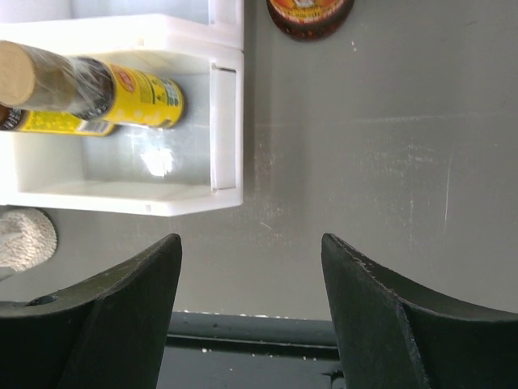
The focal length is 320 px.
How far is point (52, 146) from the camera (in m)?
0.27
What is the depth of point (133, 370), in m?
0.09
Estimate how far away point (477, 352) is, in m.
0.05
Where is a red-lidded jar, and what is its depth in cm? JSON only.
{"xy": [303, 19], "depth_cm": 21.1}
